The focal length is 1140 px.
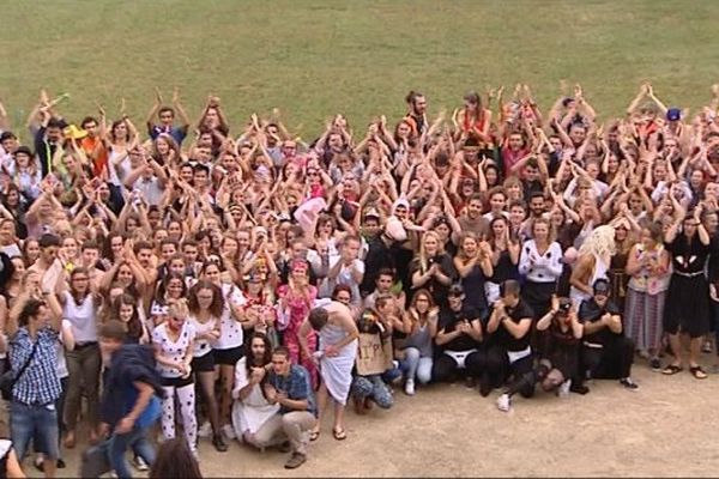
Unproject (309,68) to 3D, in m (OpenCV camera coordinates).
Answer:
(-1.09, -3.74, 25.00)

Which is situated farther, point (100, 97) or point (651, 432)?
point (100, 97)

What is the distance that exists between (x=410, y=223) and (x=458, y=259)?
2.57 feet

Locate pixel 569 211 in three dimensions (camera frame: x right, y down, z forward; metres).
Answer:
(2.26, -0.30, 12.26)

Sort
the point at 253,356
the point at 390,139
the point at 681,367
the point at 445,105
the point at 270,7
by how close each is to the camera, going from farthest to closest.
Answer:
the point at 270,7 > the point at 445,105 > the point at 390,139 > the point at 681,367 > the point at 253,356

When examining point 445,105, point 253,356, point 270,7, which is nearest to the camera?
point 253,356

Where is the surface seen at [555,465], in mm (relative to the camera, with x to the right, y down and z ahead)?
(1557, 1795, 9078)

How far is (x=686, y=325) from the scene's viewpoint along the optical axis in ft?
38.8

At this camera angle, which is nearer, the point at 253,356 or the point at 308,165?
the point at 253,356

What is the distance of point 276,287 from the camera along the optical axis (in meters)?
11.0

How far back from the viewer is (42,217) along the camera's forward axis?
478 inches

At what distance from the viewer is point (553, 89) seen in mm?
23516

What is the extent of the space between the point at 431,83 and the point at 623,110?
419cm

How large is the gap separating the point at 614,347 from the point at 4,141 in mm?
7612

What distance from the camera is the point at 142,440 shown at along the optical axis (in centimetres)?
904

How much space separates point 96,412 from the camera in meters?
10.3

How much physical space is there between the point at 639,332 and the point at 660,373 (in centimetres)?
48

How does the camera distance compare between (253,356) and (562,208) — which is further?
(562,208)

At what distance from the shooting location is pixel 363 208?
12586 mm

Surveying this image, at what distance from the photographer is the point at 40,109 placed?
15.0m

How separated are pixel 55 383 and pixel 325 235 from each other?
10.7 ft

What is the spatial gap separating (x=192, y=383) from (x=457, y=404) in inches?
106

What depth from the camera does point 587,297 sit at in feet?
37.7
